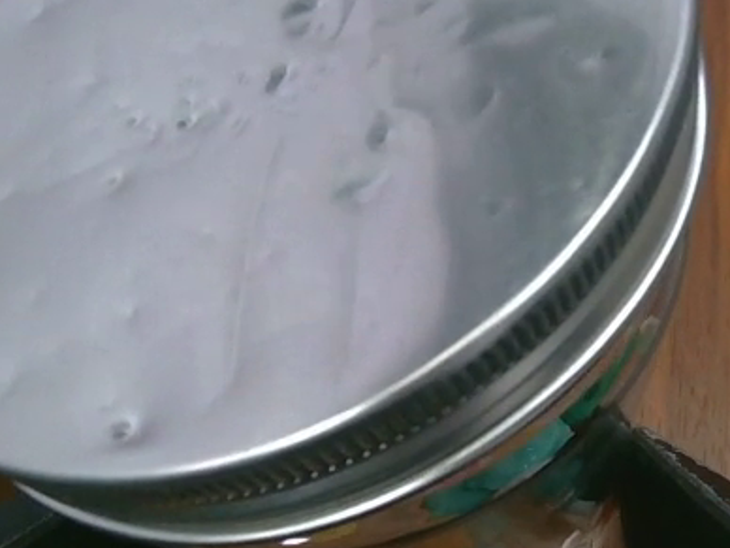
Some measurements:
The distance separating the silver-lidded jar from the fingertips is 0.090 m.
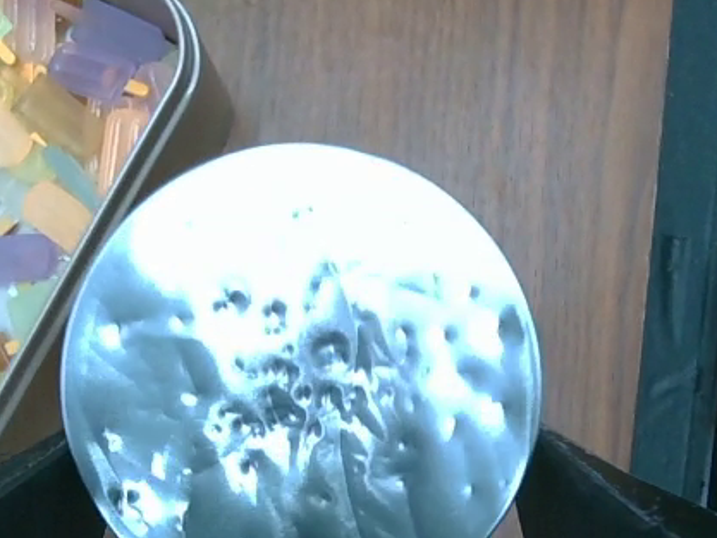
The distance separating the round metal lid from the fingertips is 0.048 m.
